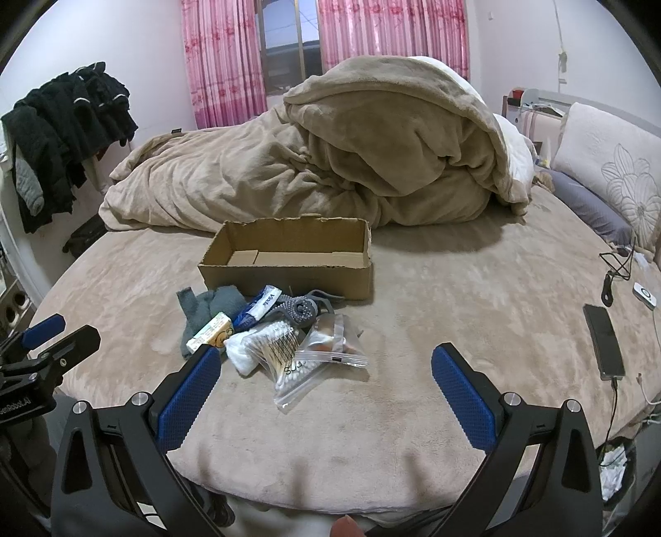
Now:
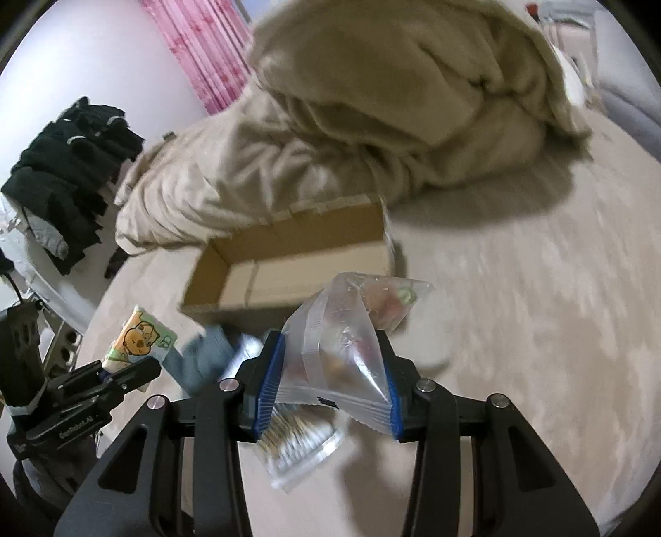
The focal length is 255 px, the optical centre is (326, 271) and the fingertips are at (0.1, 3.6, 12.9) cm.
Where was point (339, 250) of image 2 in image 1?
[326, 252]
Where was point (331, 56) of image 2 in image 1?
[361, 122]
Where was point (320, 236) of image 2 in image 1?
[316, 238]
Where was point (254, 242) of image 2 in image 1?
[262, 232]
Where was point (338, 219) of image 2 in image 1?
[332, 229]
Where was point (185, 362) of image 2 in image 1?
[198, 306]
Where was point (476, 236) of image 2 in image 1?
[422, 258]
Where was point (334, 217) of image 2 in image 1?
[330, 226]
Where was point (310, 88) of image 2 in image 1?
[339, 137]
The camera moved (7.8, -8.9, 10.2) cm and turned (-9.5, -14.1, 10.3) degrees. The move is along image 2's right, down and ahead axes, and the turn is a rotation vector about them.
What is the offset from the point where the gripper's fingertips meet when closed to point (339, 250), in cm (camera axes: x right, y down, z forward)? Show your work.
In image 1: (326, 252)
Lens distortion: small
Without the rotation = (326, 252) rotated by (9.5, 14.1, -10.3) degrees = (383, 202)
Disparity in y = 202 − 250 = -48 px
Pixels from centre = 202 − 271 = -69 px
Depth = (focal length × move down − pixels from centre × move ahead) / disparity = (255 × (-8.9) − (-69) × 10.2) / (-48) = (-2269.5 − (-703.8)) / (-48) = -1565.7 / (-48) = 32.6 cm
Right of the camera = (x − centre x) × depth / focal length = (339 − 326) × 32.6 / 255 = 1.7 cm
Down from the camera = (y − centre y) × depth / focal length = (250 − 271) × 32.6 / 255 = -2.7 cm
From the fingertips = (right, down, depth) − fingertips = (1.7, -2.7, 32.6) − (0.1, 3.6, 12.9) = (1.6, -6.3, 19.7) cm
Between the fingers? no
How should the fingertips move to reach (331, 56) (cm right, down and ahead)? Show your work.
In image 1: (361, 122)
Lens distortion: large, but it mostly cancels out here
Without the rotation = (361, 122) rotated by (9.5, 14.1, -10.3) degrees = (400, 36)
Disparity in x = 400 − 331 = 69 px
Pixels from centre = 400 − 326 = 74 px
Depth = (focal length × move right − pixels from centre × move ahead) / disparity = (255 × 7.8 − 74 × 10.2) / 69 = (1989 − 754.8) / 69 = 1234.2 / 69 = 17.9 cm
Right of the camera ≈ 0.4 cm
Down from the camera ≈ -20.5 cm
From the fingertips = (right, down, depth) − fingertips = (0.4, -20.5, 17.9) − (0.1, 3.6, 12.9) = (0.3, -24.1, 5.0) cm
Between the fingers? no
